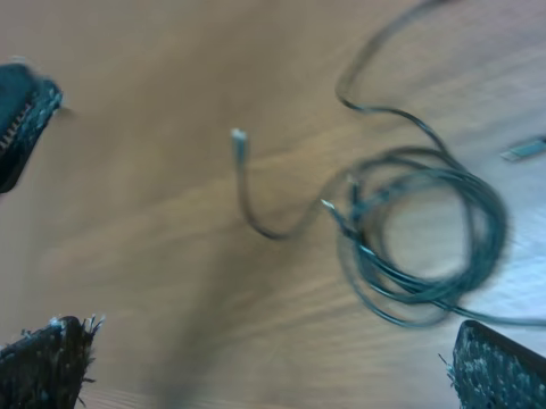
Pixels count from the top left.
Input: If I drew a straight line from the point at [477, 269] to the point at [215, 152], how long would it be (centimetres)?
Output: 37.8
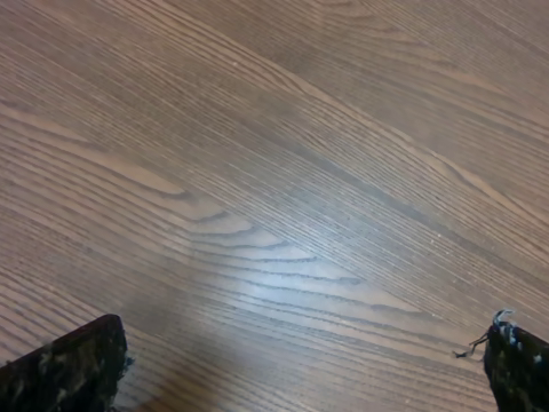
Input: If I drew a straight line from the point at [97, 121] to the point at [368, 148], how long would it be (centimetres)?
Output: 26.0
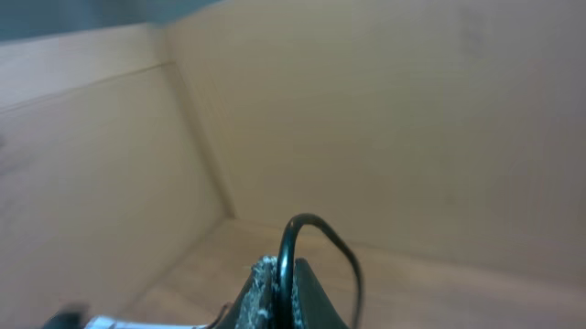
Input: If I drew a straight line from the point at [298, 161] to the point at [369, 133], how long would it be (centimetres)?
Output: 25.1
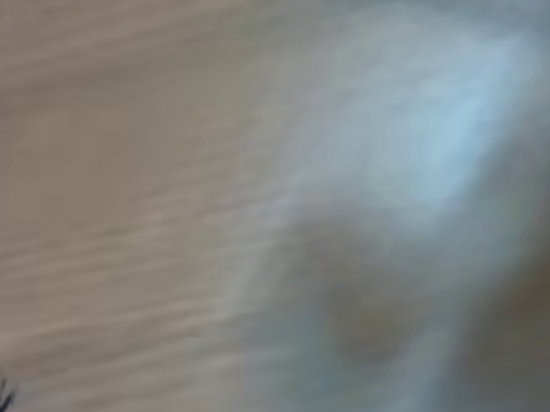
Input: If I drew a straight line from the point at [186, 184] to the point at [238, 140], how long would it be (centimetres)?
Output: 2.3
